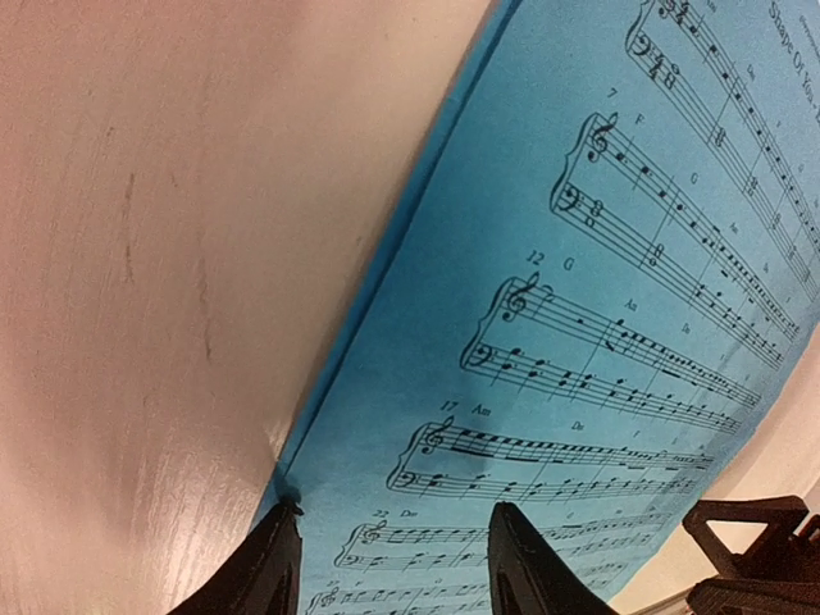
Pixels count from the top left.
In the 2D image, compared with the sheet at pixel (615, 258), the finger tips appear lower.
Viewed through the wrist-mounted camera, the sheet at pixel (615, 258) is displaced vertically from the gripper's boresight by 5.9 cm up.
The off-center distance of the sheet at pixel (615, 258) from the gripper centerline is 4.8 cm to the right.
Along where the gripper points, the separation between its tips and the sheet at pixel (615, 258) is 2.1 cm.
